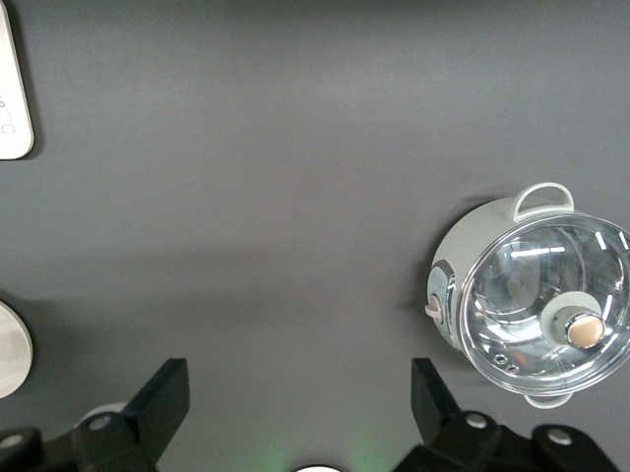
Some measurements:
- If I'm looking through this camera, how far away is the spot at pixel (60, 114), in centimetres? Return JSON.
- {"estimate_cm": 53}
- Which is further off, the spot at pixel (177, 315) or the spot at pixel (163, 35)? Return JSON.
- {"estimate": "spot at pixel (177, 315)"}
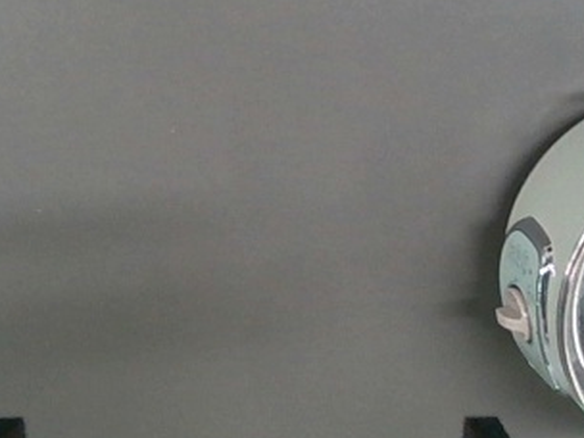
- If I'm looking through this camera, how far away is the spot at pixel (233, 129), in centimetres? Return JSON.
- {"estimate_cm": 57}
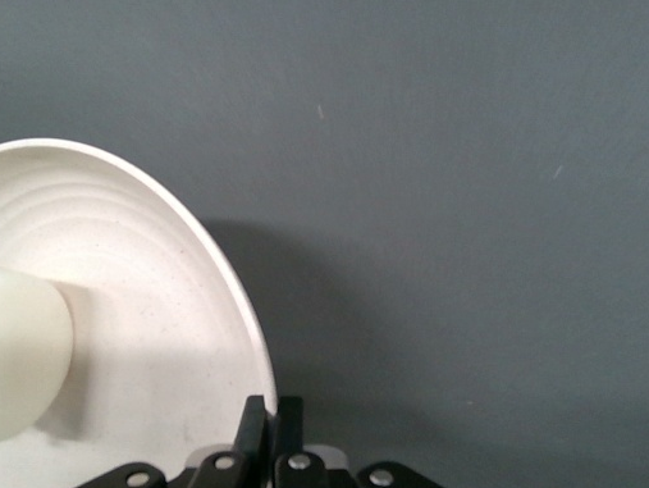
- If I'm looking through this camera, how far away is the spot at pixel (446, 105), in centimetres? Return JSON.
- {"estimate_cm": 22}
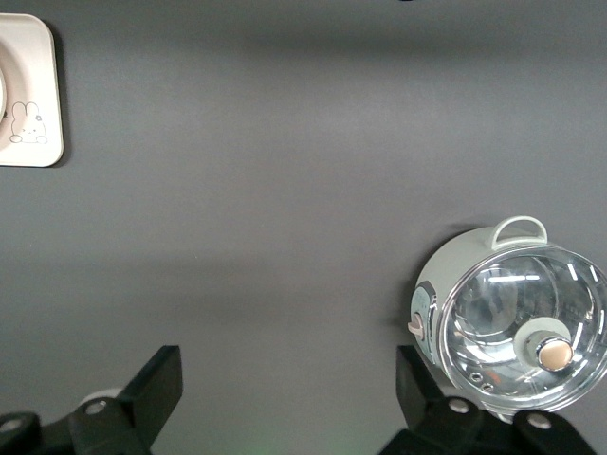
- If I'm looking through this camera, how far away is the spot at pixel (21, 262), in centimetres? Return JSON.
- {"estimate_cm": 62}
